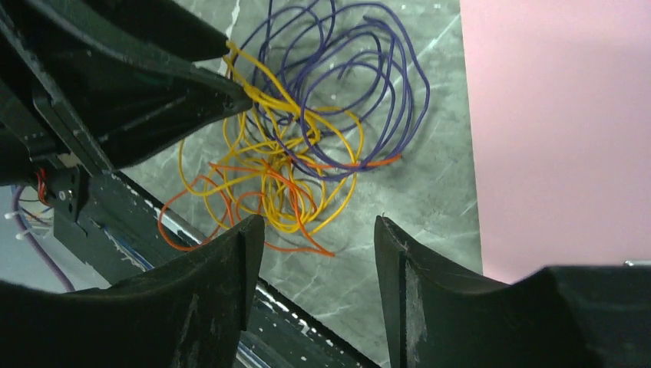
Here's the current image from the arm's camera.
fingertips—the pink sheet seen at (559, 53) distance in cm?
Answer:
13.3 centimeters
